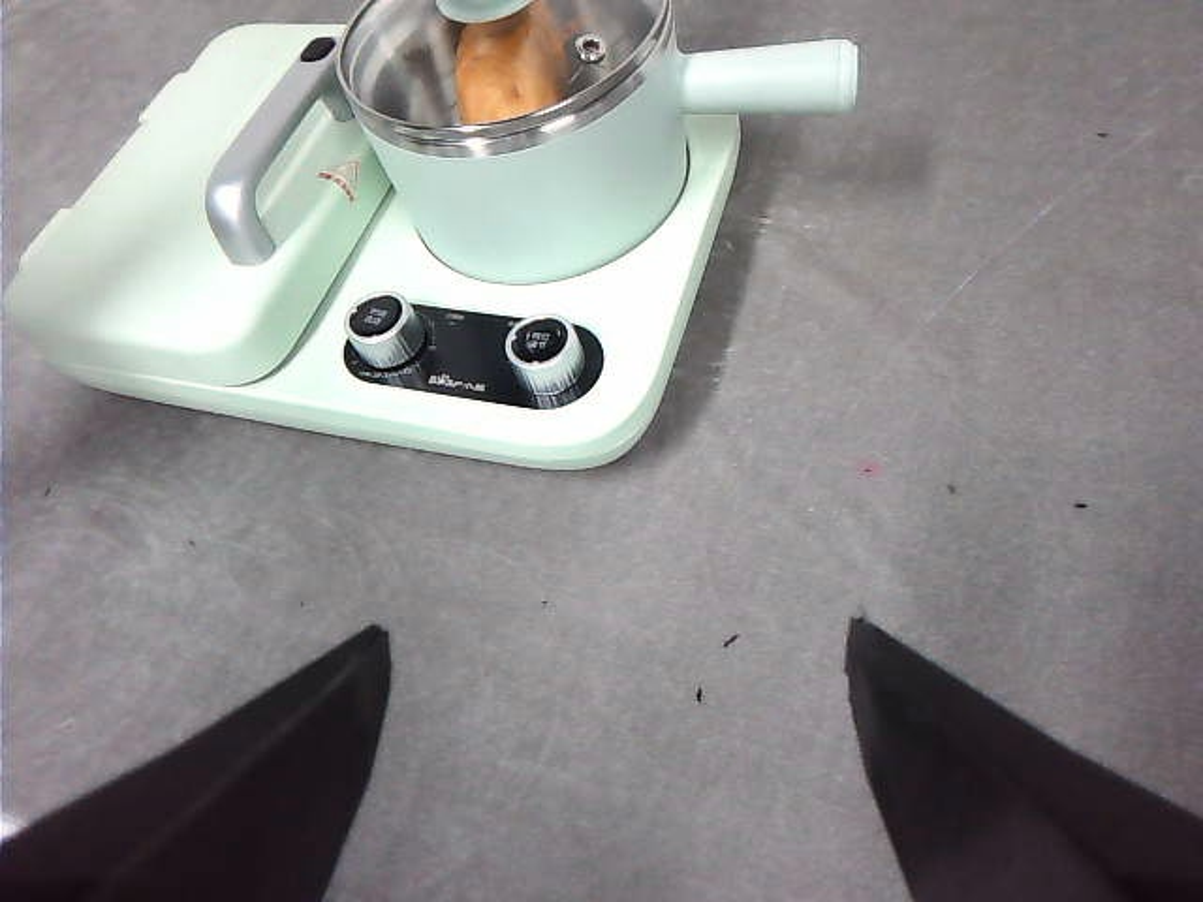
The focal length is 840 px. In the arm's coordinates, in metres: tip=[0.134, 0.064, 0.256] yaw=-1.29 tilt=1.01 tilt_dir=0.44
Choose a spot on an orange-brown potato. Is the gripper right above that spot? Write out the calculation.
Orange-brown potato: at (512, 66)
Going straight down, the gripper lands at: (772, 901)
Error right in the image ≈ -0.070 m
Error up in the image ≈ 0.322 m
Image right, in the arm's axes = (cos(yaw), sin(yaw)) = (cos(-1.29), sin(-1.29)) = (0.277, -0.961)
Image up, in the arm's axes = (-sin(yaw), cos(yaw)) = (0.961, 0.277)
Move = error right · image right + error up · image up = -0.070 · (0.277, -0.961) + 0.322 · (0.961, 0.277) = (0.290, 0.156) m
Goal = tip + move = (0.134, 0.064) + (0.290, 0.156) = (0.424, 0.220) m
Length of the move = √(0.290² + 0.156²) = 0.329 m
Lined up (within 0.02 m)? 0.329 ≥ 0.02, so no
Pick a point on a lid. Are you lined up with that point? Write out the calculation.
Lid: at (399, 55)
Going straight down, the gripper lands at: (772, 901)
Error right in the image ≈ -0.130 m
Error up in the image ≈ 0.351 m
Image right, in the arm's axes = (cos(yaw), sin(yaw)) = (cos(-1.29), sin(-1.29)) = (0.277, -0.961)
Image up, in the arm's axes = (-sin(yaw), cos(yaw)) = (0.961, 0.277)
Move = error right · image right + error up · image up = -0.130 · (0.277, -0.961) + 0.351 · (0.961, 0.277) = (0.301, 0.222) m
Goal = tip + move = (0.134, 0.064) + (0.301, 0.222) = (0.435, 0.286) m
Length of the move = √(0.301² + 0.222²) = 0.374 m
Lined up (within 0.02 m)? 0.374 ≥ 0.02, so no
